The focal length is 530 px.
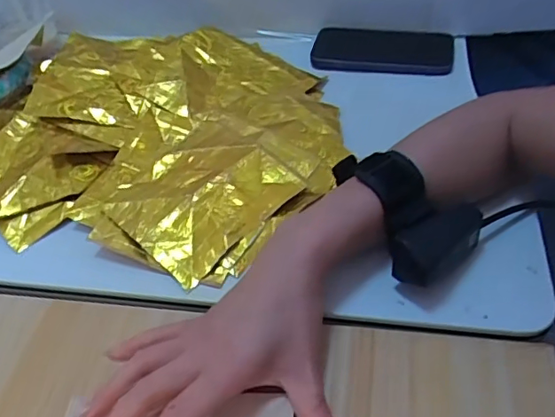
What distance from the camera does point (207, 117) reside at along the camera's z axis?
488 mm

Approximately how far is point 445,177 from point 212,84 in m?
0.25

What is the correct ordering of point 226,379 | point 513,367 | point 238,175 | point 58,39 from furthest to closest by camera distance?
1. point 58,39
2. point 238,175
3. point 513,367
4. point 226,379

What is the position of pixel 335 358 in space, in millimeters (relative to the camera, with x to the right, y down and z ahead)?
(38, 97, 343)

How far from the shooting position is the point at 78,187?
1.471 feet

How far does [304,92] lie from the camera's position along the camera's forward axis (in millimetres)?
528

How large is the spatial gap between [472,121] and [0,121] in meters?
0.43

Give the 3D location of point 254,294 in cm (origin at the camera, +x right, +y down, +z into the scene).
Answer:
(-1.4, 5.2, 32.6)

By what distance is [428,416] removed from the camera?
0.31 m

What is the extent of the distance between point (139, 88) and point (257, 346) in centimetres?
31.4

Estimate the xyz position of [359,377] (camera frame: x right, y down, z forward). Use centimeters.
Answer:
(5.1, 10.6, 33.3)

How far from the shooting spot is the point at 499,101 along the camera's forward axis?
0.40 m

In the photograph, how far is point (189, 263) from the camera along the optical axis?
0.39 meters

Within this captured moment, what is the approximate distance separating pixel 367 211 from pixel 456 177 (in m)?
0.09

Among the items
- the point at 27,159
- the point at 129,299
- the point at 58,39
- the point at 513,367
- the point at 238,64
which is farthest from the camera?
the point at 58,39

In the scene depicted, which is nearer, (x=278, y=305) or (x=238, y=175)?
(x=278, y=305)

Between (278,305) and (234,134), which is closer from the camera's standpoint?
(278,305)

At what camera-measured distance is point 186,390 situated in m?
0.29

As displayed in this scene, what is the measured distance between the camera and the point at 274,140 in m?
0.46

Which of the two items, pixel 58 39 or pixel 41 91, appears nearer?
pixel 41 91

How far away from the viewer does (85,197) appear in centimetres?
43.7

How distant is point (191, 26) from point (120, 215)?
43.8cm

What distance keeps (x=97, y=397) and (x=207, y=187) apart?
0.18m
